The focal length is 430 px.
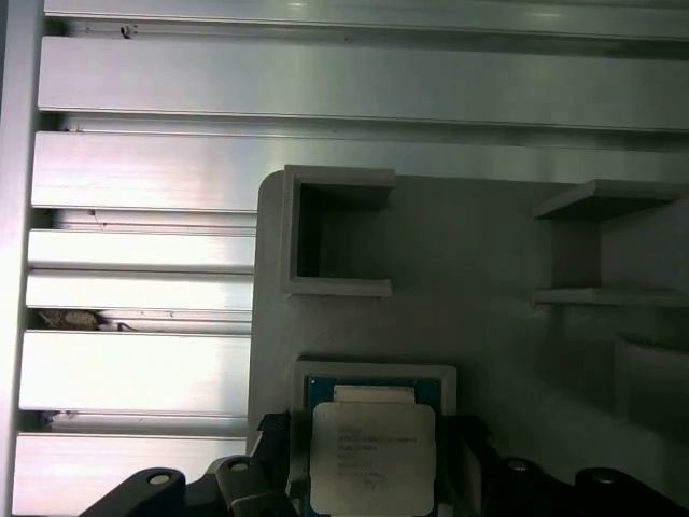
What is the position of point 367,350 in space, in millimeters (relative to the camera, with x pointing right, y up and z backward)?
(9, -33, -161)

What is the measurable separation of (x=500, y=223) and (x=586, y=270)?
0.126 feet

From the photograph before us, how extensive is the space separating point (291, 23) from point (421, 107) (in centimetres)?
6.4

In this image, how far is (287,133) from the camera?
174mm

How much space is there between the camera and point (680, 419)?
0.137 m

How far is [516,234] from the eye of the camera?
16.5cm

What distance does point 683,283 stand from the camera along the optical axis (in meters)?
0.128

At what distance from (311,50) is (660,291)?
0.507ft

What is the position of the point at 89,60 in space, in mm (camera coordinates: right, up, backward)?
(-104, 83, -172)

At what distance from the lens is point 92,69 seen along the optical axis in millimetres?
172

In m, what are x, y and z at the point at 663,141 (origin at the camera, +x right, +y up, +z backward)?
(0.135, 0.051, -0.177)

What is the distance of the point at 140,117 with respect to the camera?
6.78 inches

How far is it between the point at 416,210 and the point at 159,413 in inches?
5.02

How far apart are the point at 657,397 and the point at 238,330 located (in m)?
0.153

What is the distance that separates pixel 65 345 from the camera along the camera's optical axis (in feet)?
0.544

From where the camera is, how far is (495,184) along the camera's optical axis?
167 mm

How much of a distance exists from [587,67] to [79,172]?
0.701ft

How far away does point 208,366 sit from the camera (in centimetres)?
16.6
